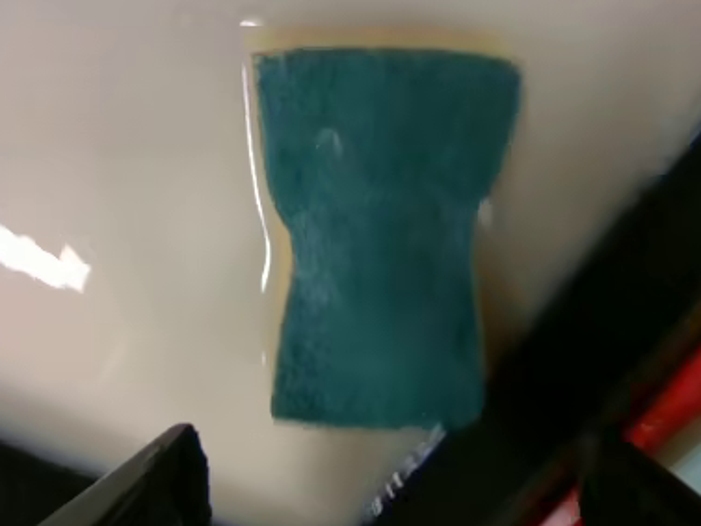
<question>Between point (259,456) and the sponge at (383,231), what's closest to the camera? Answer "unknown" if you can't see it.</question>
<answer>The sponge at (383,231)</answer>
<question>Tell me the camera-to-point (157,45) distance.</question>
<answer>13.2cm</answer>
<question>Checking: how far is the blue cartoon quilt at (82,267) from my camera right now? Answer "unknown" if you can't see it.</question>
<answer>unknown</answer>
